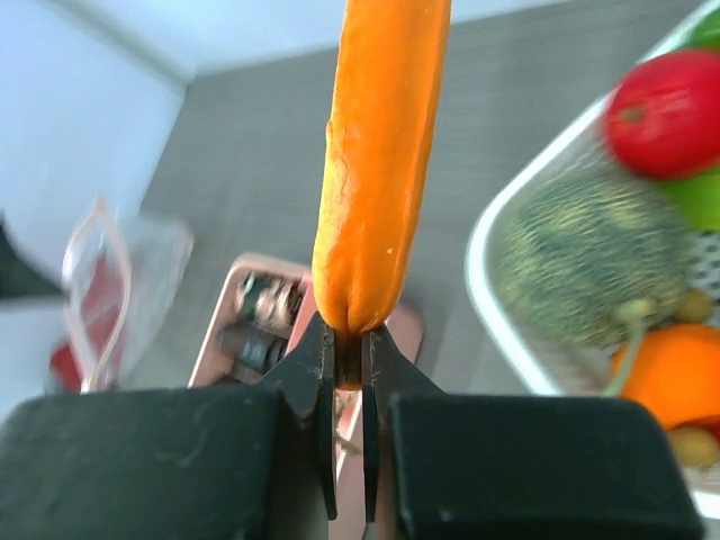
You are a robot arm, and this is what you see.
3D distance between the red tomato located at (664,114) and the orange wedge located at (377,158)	239 millimeters
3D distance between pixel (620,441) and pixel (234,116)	846 millimeters
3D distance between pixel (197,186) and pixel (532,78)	586 millimeters
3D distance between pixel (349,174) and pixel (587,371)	287 millimeters
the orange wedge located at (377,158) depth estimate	111 millimeters
